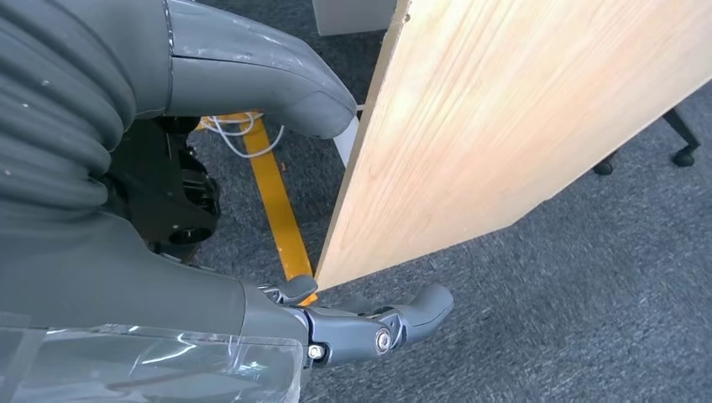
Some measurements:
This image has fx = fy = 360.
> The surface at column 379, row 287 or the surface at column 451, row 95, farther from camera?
The surface at column 379, row 287
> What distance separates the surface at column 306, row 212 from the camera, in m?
0.884 m
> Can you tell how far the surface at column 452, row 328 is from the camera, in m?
0.819 m
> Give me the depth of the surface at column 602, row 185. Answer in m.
1.121 m
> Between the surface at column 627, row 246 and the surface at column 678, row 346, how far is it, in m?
0.271 m
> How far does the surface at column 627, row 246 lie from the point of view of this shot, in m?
1.028 m
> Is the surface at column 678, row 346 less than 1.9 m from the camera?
Yes
